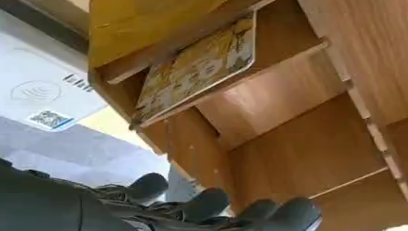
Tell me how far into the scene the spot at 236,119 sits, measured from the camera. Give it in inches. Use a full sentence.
Along the camera's viewing axis, the spot at 236,119 is 10.2 inches out.
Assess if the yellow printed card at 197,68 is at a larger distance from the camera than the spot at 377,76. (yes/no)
no
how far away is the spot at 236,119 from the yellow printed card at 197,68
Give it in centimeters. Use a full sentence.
The straight-line distance between the yellow printed card at 197,68 and the spot at 236,119 is 11.8 centimeters.
